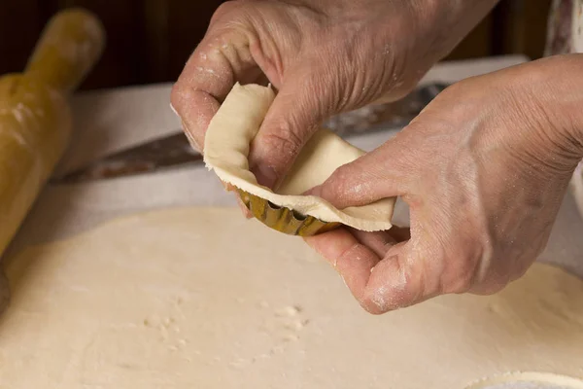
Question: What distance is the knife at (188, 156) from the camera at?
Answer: About 67.8 cm.

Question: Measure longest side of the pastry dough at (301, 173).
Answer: About 9.2 cm.

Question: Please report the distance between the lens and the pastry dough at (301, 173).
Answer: About 50.1 cm.

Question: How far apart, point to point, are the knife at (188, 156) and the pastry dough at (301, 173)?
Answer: About 19.0 cm.

